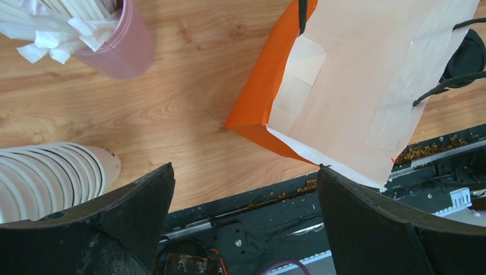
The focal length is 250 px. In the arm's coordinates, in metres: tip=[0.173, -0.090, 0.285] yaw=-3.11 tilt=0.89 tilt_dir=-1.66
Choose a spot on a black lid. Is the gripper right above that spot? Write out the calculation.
Black lid: at (466, 63)
Going straight down, the gripper lands at: (219, 148)
Error right in the picture ≈ 0.360 m
Error up in the picture ≈ 0.137 m
Picture right, in the arm's axes = (cos(yaw), sin(yaw)) = (cos(-3.11), sin(-3.11)) = (-1.000, -0.032)
Picture up, in the arm's axes = (-sin(yaw), cos(yaw)) = (0.032, -1.000)
Move = error right · picture right + error up · picture up = 0.360 · (-1.000, -0.032) + 0.137 · (0.032, -1.000) = (-0.356, -0.149) m
Target = tip + move = (0.173, -0.090) + (-0.356, -0.149) = (-0.183, -0.239) m
Distance to move = √((-0.356)² + (-0.149)²) = 0.386 m
Lined up (within 0.02 m)? 0.386 ≥ 0.02, so no
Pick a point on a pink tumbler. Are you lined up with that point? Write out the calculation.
Pink tumbler: at (124, 57)
Going straight down, the gripper lands at: (219, 148)
Error right in the picture ≈ -0.124 m
Error up in the picture ≈ 0.116 m
Picture right, in the arm's axes = (cos(yaw), sin(yaw)) = (cos(-3.11), sin(-3.11)) = (-1.000, -0.032)
Picture up, in the arm's axes = (-sin(yaw), cos(yaw)) = (0.032, -1.000)
Move = error right · picture right + error up · picture up = -0.124 · (-1.000, -0.032) + 0.116 · (0.032, -1.000) = (0.128, -0.112) m
Target = tip + move = (0.173, -0.090) + (0.128, -0.112) = (0.301, -0.202) m
Distance to move = √(0.128² + (-0.112)²) = 0.170 m
Lined up (within 0.02 m)? 0.170 ≥ 0.02, so no
